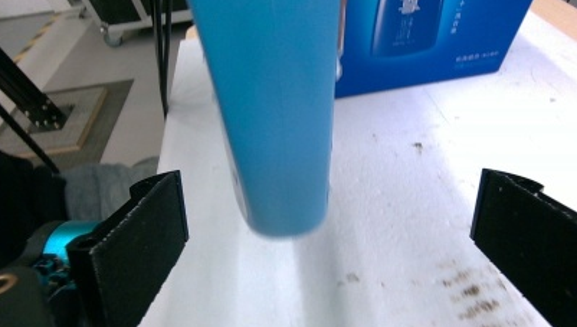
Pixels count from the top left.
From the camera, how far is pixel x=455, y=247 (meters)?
Around 0.230 meters
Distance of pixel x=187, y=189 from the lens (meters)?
Around 0.298 meters
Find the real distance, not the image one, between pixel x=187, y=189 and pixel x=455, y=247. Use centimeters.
Around 23.3 centimeters
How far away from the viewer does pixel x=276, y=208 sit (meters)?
Around 0.131 meters
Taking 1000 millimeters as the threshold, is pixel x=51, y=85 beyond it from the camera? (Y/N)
Y
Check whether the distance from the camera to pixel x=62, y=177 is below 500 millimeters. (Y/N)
Y
